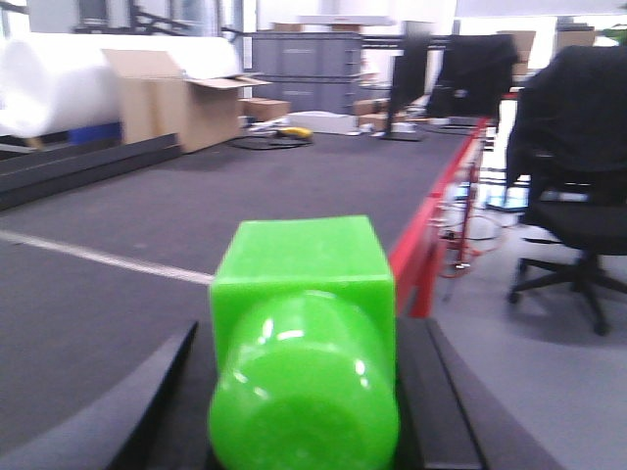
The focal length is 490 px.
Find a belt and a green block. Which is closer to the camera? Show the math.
Belt: pixel (119, 216), depth ≈ 108.9 cm
Green block: pixel (305, 313), depth ≈ 9.0 cm
Comparison: 9.0 < 108.9
Closer: green block
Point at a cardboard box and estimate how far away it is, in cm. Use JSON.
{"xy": [181, 109], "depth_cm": 162.2}
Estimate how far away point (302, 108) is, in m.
2.56
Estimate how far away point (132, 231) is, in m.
1.01
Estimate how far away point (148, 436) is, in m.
0.08
